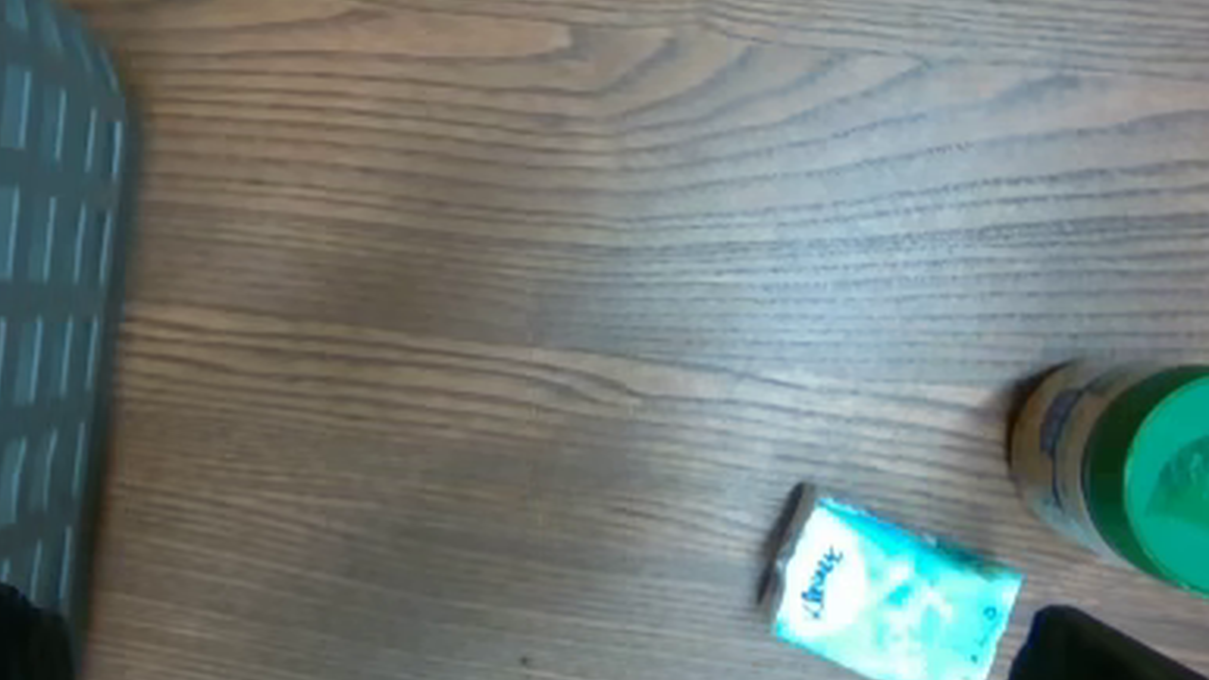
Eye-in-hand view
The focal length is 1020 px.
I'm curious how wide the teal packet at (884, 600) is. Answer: My estimate is 5.0 cm.
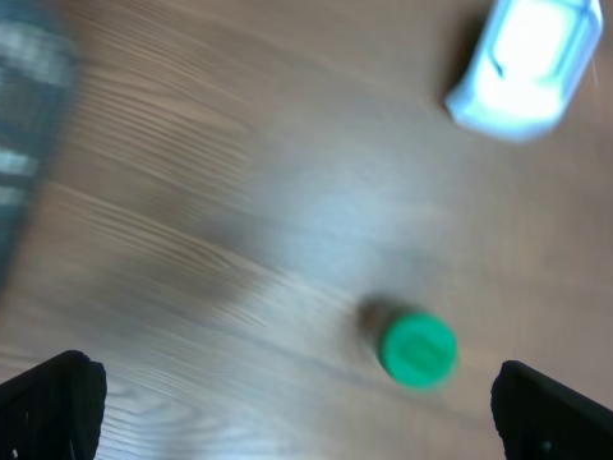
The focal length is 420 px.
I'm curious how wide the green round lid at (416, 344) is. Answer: My estimate is 6.8 cm.
